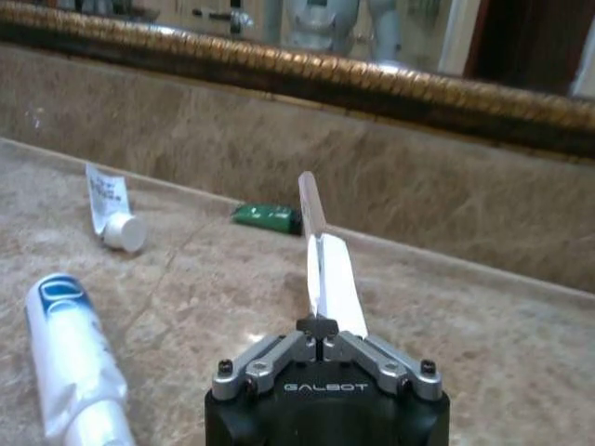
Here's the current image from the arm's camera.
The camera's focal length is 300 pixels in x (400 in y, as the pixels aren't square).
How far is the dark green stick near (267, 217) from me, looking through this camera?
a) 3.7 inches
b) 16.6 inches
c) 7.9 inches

b

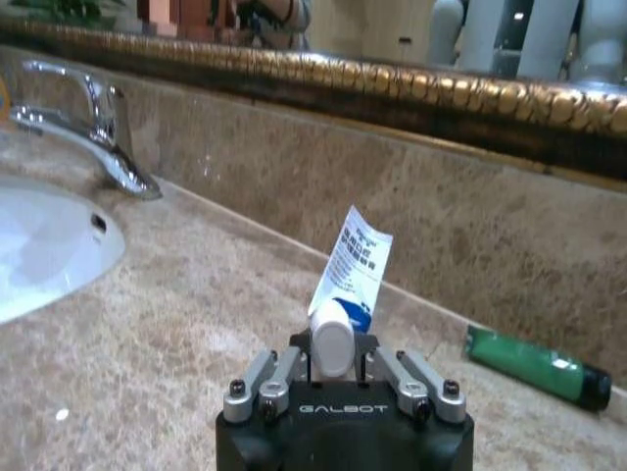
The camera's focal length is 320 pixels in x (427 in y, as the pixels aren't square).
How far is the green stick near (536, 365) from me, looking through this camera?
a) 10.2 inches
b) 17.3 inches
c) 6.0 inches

a

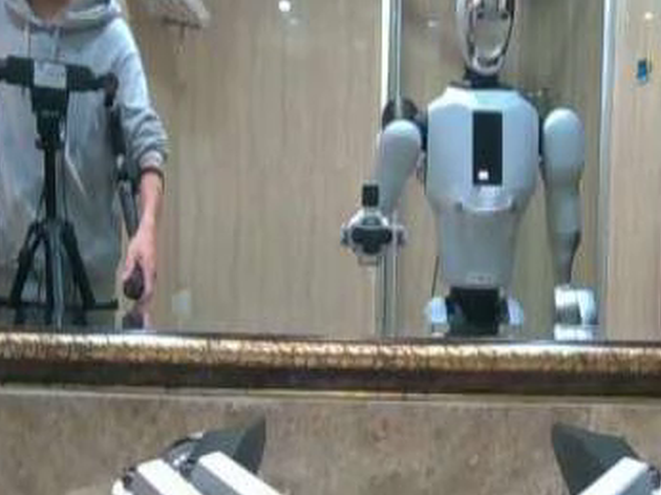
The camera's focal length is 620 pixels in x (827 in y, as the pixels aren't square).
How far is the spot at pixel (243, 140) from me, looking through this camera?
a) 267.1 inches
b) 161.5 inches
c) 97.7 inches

c

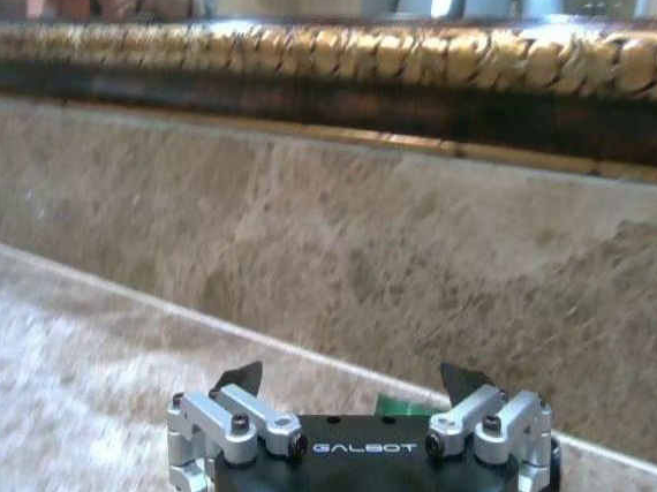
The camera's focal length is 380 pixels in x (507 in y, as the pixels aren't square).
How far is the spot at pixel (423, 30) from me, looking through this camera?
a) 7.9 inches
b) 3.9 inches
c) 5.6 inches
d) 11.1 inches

a

